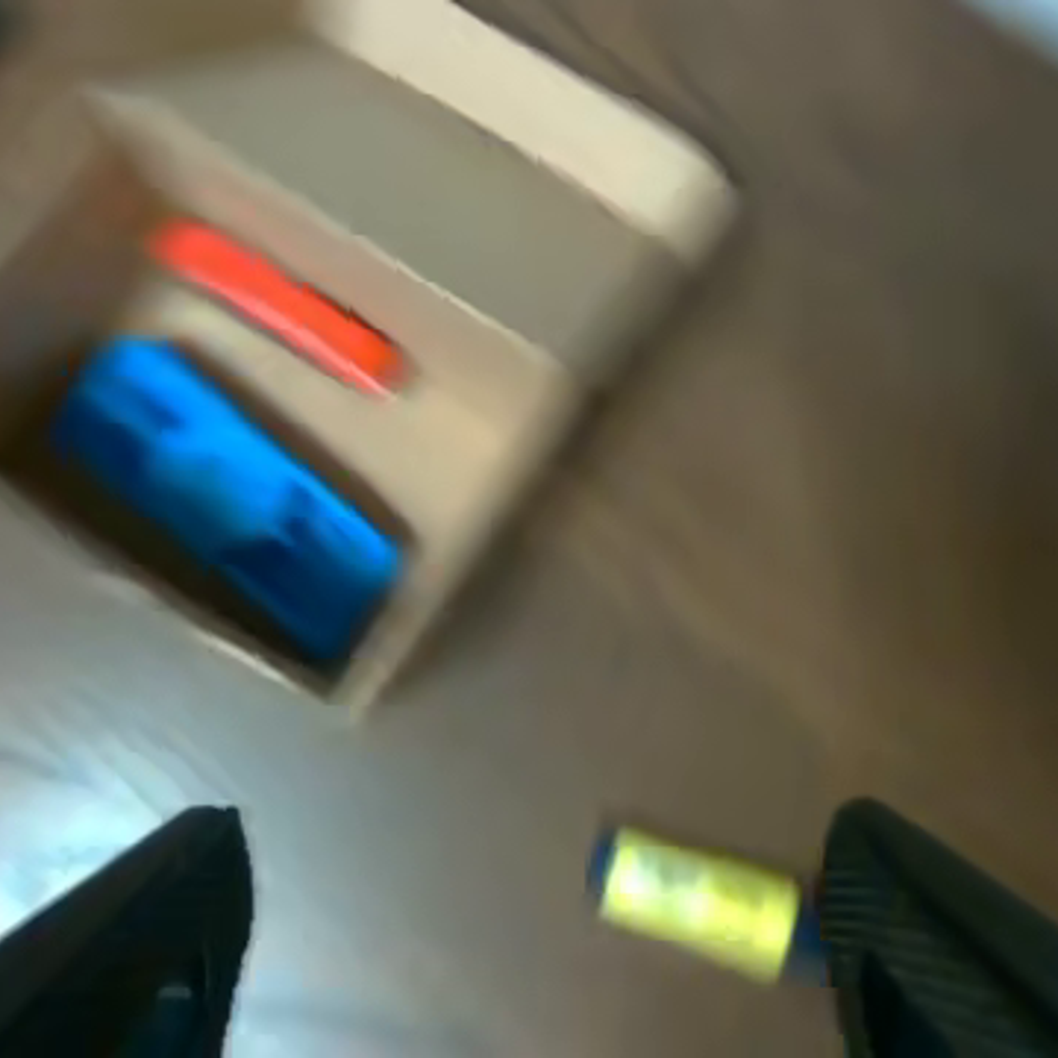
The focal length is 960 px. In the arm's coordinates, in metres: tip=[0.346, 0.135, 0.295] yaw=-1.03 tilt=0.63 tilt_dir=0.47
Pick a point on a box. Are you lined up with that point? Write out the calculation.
Box: pixel (489, 207)
Where the gripper would land if it went straight down: (493, 755)
Gap right in the image ≈ -0.006 m
Gap up in the image ≈ 0.212 m
Image right, in the arm's axes = (cos(yaw), sin(yaw)) = (cos(-1.03), sin(-1.03)) = (0.515, -0.857)
Image up, in the arm's axes = (-sin(yaw), cos(yaw)) = (0.857, 0.515)
Move = gap right × image right + gap up × image up = -0.006 × (0.515, -0.857) + 0.212 × (0.857, 0.515) = (0.179, 0.114) m
Goal = tip + move = (0.346, 0.135) + (0.179, 0.114) = (0.525, 0.249) m
Length of the move = √(0.179² + 0.114²) = 0.212 m
Lined up (within 0.02 m)? 0.212 ≥ 0.02, so no
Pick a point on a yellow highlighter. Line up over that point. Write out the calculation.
Yellow highlighter: pixel (692, 897)
Where the gripper would land if it went straight down: (493, 755)
Gap right in the image ≈ 0.078 m
Gap up in the image ≈ -0.054 m
Image right, in the arm's axes = (cos(yaw), sin(yaw)) = (cos(-1.03), sin(-1.03)) = (0.515, -0.857)
Image up, in the arm's axes = (-sin(yaw), cos(yaw)) = (0.857, 0.515)
Move = gap right × image right + gap up × image up = 0.078 × (0.515, -0.857) + (-0.054) × (0.857, 0.515) = (-0.006, -0.095) m
Goal = tip + move = (0.346, 0.135) + (-0.006, -0.095) = (0.340, 0.040) m
Length of the move = √((-0.006)² + (-0.095)²) = 0.095 m
Lined up to begin with (within 0.02 m)? 0.095 ≥ 0.02, so no
